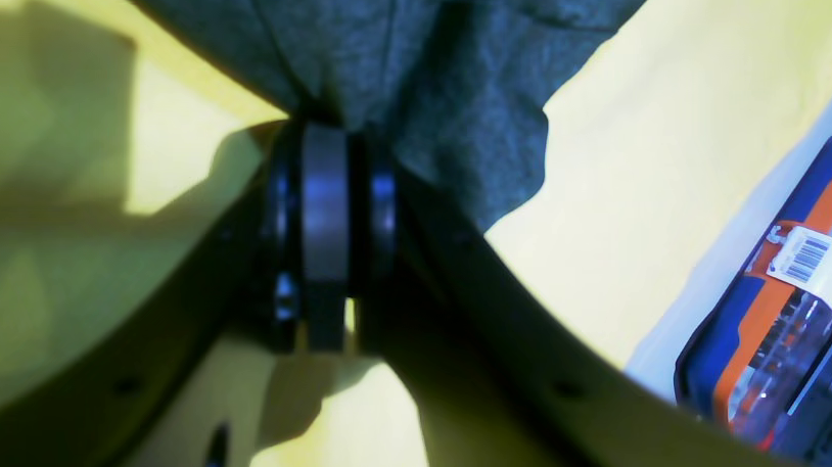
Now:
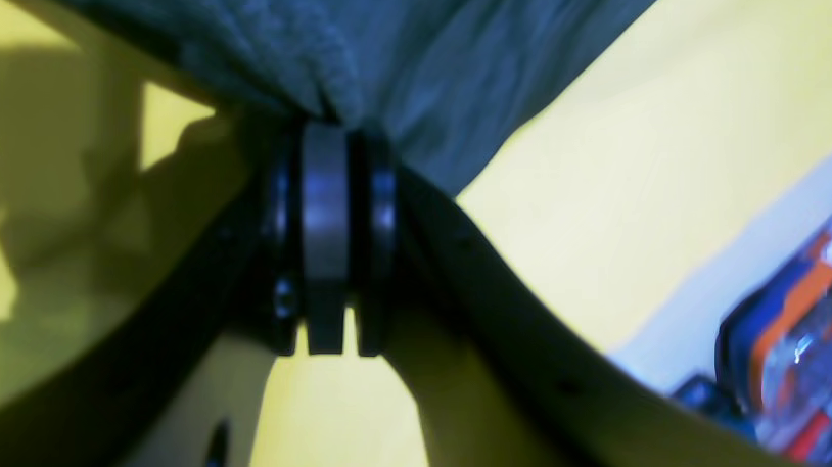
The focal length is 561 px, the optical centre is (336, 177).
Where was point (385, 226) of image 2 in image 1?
on the gripper
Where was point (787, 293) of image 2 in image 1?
[740, 318]
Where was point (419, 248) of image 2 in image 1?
on the gripper
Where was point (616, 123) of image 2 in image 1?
[529, 247]
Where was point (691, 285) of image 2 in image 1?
[642, 343]
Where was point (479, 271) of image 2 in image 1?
on the gripper
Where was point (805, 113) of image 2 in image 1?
[739, 141]
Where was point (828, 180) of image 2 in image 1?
[767, 188]
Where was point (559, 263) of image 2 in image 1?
hidden
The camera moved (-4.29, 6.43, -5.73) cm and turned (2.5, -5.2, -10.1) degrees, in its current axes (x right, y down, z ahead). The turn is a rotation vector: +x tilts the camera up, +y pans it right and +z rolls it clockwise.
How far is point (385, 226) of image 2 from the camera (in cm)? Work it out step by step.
Match in image 1: it moves with the camera, so can't triangulate
Depth by eye ≈ 8.9 cm
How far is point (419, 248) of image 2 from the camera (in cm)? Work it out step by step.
Match in image 1: it moves with the camera, so can't triangulate
Depth by eye ≈ 8.3 cm
